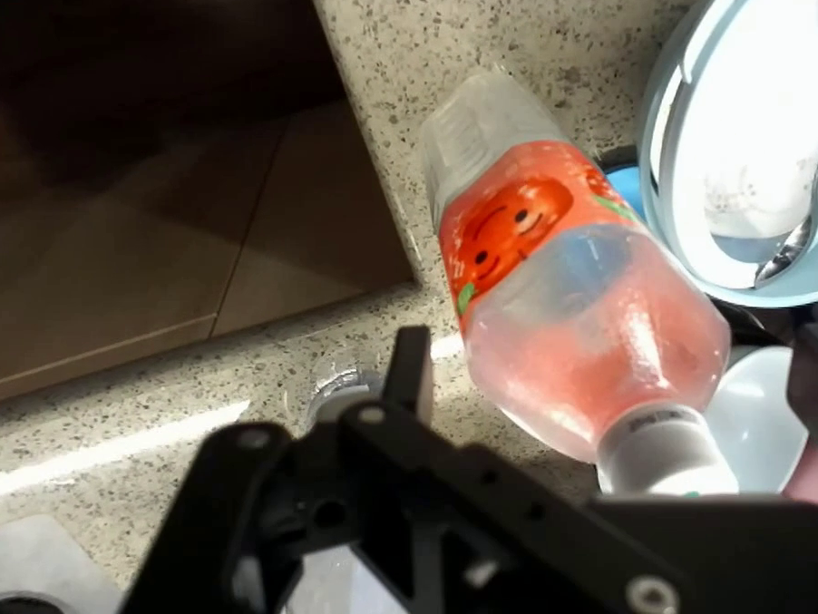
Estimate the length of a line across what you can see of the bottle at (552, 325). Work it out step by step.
Real span ≈ 7.4 cm
Opposite edges: (479, 388), (654, 239)
Span in the image = √((654 − 479)² + (388 − 239)²) = 230 px
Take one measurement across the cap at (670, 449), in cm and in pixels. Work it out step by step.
Real span ≈ 3.2 cm
Opposite edges: (598, 449), (717, 449)
Span in the image = 717 − 598 = 119 px
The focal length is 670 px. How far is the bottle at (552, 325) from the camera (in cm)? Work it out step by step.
Depth = focal length × real span ÷ span in the image = 670 × 7.4 ÷ 230 = 21.6 cm
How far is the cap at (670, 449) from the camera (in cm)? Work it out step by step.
Depth = focal length × real span ÷ span in the image = 670 × 3.2 ÷ 119 = 18.0 cm
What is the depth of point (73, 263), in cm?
78.2
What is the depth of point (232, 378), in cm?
48.5
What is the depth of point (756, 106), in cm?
41.3
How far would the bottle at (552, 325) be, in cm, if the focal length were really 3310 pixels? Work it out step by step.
Depth = focal length × real span ÷ span in the image = 3310 × 7.4 ÷ 230 = 106.5 cm
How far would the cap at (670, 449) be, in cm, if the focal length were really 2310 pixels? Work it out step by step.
Depth = focal length × real span ÷ span in the image = 2310 × 3.2 ÷ 119 = 62.1 cm
